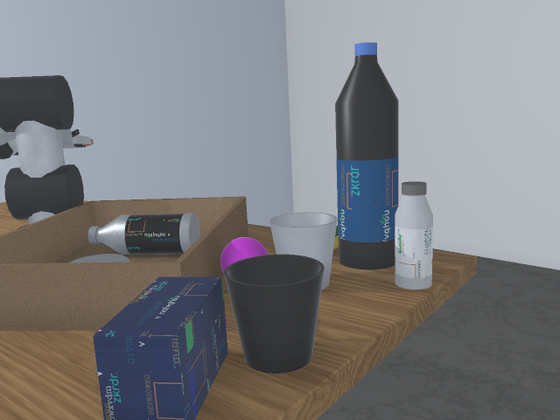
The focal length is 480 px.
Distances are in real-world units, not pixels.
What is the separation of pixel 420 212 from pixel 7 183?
702 mm

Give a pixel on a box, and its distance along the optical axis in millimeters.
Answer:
(163, 351), 335 millimeters

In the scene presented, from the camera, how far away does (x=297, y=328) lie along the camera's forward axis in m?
0.415

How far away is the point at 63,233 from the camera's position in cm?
81.4

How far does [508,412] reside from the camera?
174.1 cm

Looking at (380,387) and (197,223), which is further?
(380,387)

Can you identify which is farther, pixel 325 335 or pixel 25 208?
pixel 25 208

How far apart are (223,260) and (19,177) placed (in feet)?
1.534

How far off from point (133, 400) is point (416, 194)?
394mm

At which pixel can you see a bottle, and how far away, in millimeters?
(367, 164), 656 millimeters

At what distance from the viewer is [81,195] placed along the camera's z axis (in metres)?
0.937

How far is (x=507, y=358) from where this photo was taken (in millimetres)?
2109

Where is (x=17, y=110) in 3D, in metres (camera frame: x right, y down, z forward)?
(-0.450, -0.170, 0.828)

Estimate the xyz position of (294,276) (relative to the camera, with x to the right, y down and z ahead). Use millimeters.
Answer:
(14, 65, 476)

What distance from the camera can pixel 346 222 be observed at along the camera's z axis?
690mm

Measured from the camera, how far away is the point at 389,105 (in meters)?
0.647

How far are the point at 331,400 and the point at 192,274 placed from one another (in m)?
0.211

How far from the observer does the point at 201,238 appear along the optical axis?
23.75 inches

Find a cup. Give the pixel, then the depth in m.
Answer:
(306, 237), 0.586 m

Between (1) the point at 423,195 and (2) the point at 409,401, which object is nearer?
(1) the point at 423,195
